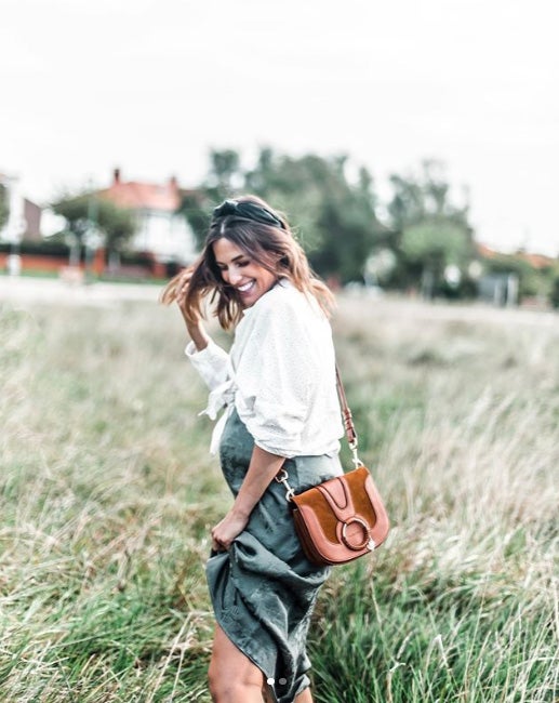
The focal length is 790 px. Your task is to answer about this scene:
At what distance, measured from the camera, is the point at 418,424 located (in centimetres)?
554

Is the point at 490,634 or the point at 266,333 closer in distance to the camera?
the point at 266,333

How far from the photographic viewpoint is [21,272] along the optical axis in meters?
38.8

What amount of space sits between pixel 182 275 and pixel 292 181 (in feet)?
141

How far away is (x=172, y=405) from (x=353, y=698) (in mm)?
4123

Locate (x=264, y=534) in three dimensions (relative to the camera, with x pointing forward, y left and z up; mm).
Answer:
(2115, 41, -491)

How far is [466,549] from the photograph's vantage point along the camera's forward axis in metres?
3.29

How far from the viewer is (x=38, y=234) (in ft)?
130

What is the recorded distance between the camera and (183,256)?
195 feet

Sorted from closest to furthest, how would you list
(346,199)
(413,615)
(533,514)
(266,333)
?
1. (266,333)
2. (413,615)
3. (533,514)
4. (346,199)

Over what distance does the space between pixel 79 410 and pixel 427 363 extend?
501cm

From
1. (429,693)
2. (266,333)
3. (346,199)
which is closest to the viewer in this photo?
(266,333)

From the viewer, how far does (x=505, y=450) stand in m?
4.11

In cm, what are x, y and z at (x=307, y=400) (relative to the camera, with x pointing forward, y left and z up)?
(203, -7, -13)

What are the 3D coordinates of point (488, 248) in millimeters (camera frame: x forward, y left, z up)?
(15719, -4151, 2054)

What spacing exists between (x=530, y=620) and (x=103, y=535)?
5.83 ft

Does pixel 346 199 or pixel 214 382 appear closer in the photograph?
pixel 214 382

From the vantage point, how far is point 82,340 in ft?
29.6

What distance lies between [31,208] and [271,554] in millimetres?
36889

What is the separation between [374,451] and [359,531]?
3328mm

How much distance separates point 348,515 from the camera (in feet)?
6.98

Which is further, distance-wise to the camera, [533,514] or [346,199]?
[346,199]

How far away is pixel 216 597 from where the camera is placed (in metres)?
2.18
